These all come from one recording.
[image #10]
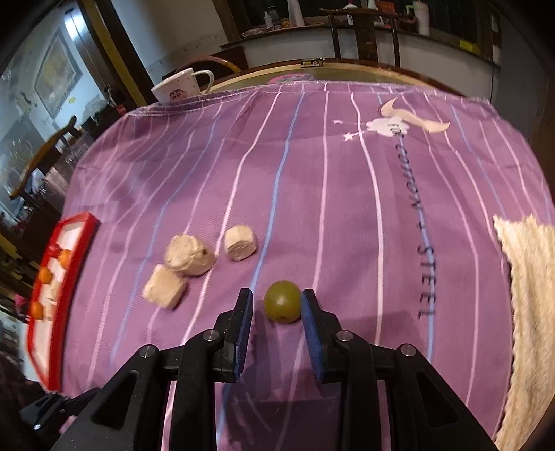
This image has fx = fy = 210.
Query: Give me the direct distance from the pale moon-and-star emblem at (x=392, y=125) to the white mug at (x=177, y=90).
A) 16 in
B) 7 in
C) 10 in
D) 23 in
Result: A
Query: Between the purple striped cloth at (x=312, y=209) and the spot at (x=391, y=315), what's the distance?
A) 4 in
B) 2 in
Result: A
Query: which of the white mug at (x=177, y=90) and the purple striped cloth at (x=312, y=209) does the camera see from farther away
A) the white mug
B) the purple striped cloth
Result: A
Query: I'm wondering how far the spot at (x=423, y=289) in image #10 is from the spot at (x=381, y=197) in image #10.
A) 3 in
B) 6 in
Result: A
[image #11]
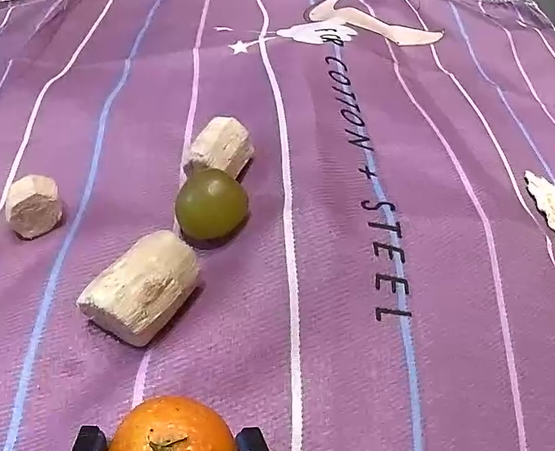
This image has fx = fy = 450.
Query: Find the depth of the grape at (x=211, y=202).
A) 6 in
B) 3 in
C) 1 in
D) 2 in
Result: A
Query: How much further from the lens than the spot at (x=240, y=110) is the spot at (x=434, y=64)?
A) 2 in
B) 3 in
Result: B
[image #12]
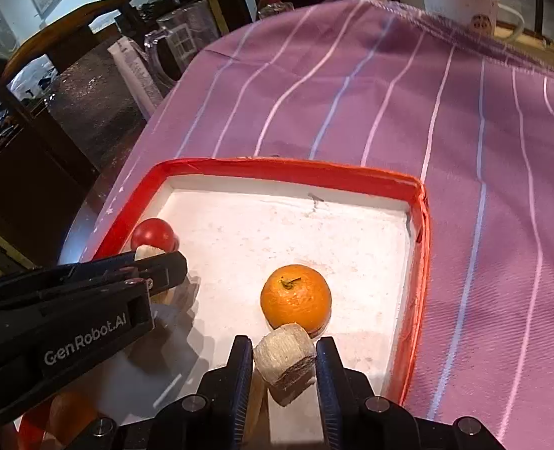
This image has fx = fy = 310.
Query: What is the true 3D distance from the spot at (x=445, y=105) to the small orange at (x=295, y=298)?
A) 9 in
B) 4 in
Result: A
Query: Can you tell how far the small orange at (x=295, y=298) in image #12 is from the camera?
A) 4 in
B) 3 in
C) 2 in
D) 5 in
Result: D
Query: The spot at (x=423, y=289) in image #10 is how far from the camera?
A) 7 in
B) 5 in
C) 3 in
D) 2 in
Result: B
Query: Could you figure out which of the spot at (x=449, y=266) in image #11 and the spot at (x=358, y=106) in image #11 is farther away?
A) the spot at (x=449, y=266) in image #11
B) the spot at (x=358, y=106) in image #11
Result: B
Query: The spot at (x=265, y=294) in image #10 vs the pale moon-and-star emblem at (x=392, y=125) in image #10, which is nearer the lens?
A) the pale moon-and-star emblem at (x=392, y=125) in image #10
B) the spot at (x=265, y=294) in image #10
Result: B
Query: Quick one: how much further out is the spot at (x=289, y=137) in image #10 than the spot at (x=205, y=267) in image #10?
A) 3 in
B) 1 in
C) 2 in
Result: A
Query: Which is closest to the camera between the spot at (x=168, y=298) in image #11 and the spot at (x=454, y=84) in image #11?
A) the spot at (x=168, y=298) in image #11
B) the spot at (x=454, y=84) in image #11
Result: A
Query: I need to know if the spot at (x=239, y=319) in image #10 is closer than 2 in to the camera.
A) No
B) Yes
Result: A
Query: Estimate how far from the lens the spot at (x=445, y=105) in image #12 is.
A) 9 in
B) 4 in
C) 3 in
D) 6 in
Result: A
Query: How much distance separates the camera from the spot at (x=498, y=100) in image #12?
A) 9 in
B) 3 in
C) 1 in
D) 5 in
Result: A
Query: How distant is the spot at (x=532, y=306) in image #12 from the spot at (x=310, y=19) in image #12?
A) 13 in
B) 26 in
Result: A
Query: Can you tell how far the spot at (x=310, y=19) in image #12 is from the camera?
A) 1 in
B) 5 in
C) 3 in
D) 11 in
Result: D
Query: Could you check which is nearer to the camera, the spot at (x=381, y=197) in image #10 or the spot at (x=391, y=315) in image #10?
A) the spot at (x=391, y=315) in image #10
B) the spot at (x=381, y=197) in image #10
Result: A
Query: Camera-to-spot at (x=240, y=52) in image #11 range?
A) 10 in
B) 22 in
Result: A
